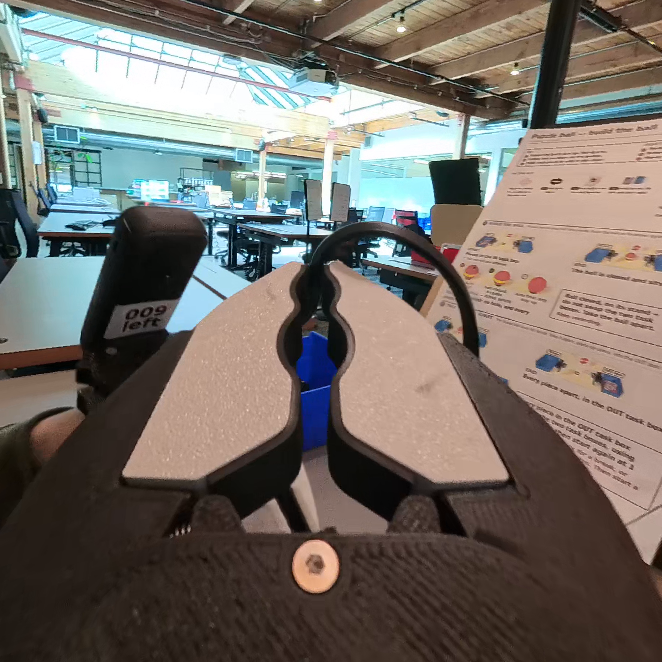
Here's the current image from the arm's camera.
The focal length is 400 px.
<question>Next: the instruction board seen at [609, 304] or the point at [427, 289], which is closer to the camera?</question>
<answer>the instruction board seen at [609, 304]</answer>
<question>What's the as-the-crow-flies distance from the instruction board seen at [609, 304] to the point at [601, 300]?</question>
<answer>0.7 cm</answer>
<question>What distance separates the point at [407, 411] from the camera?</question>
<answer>7.8 cm</answer>
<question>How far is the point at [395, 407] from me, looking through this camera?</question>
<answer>7.9 cm</answer>
